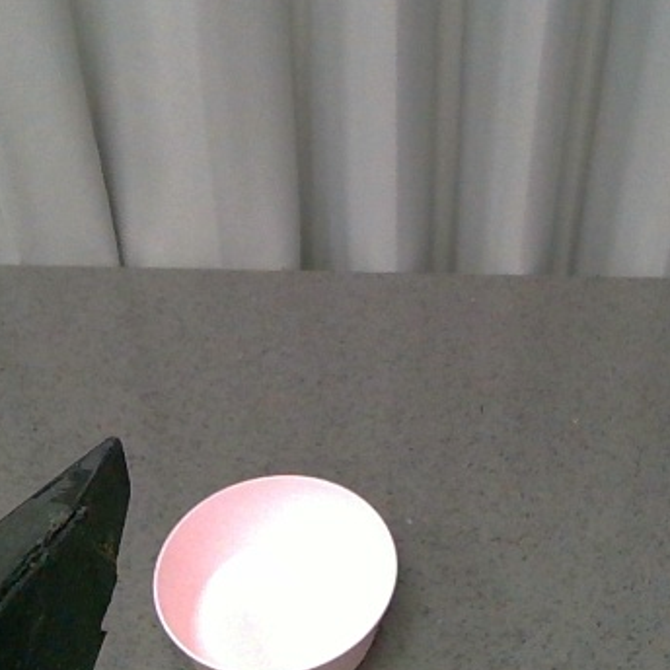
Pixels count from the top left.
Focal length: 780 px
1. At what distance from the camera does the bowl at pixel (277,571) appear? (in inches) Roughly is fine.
About 17 in.
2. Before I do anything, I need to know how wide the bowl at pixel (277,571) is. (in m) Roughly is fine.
Something like 0.12 m.
